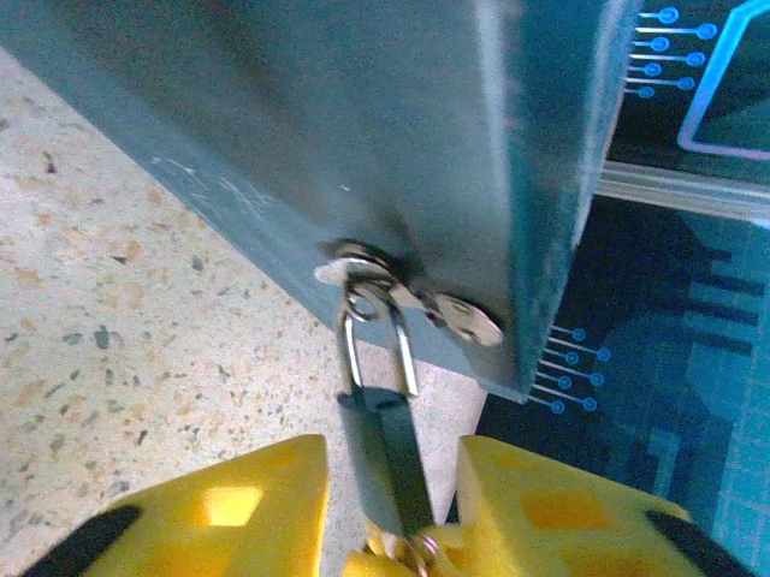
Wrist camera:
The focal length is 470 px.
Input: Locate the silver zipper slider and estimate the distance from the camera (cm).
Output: Not visible.
Input: Give the pixel coordinates of a padlock.
Output: column 379, row 421
